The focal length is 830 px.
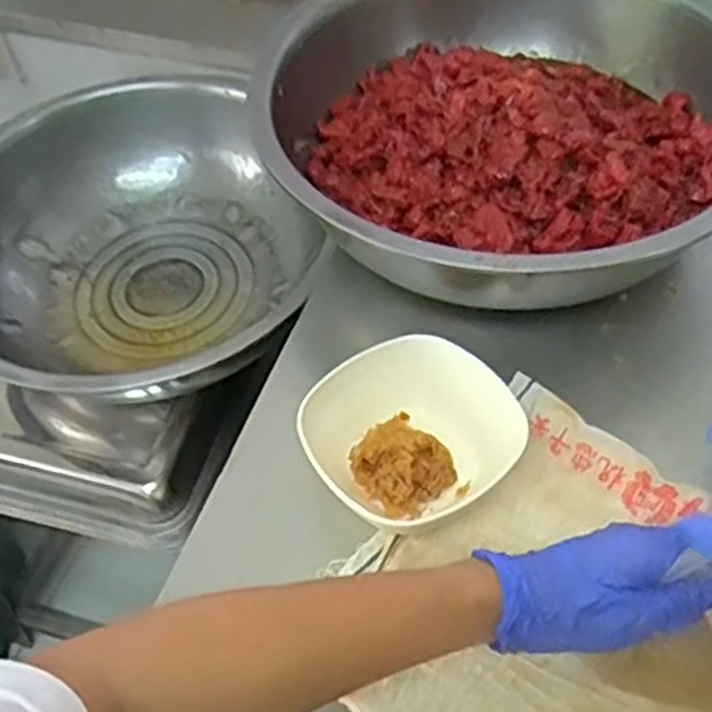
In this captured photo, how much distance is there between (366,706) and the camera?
1.580 feet

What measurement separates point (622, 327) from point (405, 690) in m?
0.330

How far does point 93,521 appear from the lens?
83.9 cm

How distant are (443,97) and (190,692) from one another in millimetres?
517

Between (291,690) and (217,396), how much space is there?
1.513 ft

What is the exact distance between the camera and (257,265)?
3.015 ft

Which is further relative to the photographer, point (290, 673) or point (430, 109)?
point (430, 109)

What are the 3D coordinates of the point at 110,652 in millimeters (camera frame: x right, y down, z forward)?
(-103, 124, 352)

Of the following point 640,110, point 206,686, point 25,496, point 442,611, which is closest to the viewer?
point 206,686

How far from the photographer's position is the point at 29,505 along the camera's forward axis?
2.791 feet

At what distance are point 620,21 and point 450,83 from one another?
0.163m

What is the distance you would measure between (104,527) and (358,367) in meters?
0.392

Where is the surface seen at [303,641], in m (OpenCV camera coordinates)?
(-0.024, 0.132, 0.384)

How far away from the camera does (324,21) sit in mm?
729

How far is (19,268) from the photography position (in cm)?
90.6

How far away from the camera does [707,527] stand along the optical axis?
0.366m

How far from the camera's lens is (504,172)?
651 mm

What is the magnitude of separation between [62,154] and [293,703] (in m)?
0.727

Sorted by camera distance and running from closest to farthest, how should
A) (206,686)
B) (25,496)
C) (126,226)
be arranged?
(206,686) → (25,496) → (126,226)

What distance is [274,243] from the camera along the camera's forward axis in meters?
0.929

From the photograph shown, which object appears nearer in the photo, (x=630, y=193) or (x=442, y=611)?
(x=442, y=611)

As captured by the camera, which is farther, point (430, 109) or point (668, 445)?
point (430, 109)

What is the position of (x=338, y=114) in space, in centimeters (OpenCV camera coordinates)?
(-1.5, -21.8, 75.6)
